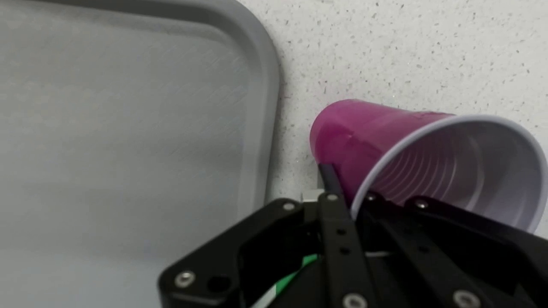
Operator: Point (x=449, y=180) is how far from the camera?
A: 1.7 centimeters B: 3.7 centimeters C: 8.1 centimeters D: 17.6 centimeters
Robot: D
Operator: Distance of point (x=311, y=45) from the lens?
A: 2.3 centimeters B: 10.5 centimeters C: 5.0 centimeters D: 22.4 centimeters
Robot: D
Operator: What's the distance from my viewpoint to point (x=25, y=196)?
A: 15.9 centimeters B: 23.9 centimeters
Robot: B
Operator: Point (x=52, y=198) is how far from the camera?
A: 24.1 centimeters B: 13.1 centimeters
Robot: A
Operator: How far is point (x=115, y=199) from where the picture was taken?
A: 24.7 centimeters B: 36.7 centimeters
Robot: A
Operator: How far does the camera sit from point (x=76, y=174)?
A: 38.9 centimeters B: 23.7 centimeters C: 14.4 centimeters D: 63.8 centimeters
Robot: B
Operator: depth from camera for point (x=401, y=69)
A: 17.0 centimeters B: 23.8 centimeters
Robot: B
